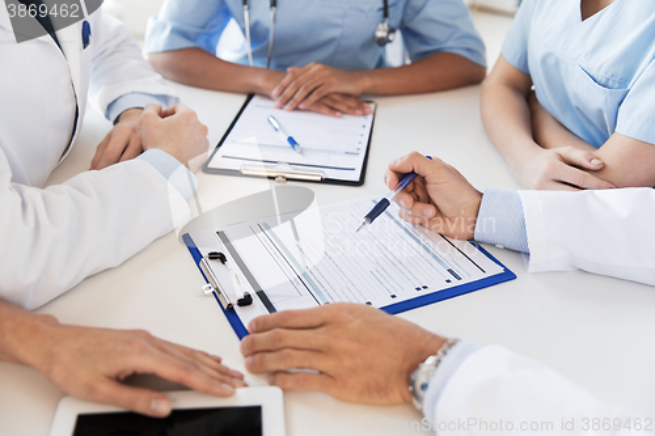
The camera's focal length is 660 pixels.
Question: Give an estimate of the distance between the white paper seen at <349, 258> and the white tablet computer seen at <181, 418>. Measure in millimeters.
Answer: 246 millimeters

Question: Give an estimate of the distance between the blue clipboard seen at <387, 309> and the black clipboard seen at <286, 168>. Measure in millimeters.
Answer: 273 millimeters

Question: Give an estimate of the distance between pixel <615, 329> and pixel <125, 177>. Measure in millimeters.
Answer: 516 millimeters

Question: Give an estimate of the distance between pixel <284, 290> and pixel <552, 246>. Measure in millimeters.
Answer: 285 millimeters

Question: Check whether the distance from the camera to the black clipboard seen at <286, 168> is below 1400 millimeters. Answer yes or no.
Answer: yes

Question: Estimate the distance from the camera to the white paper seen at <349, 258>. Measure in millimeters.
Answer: 693 millimeters

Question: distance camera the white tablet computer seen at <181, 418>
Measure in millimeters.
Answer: 529 millimeters

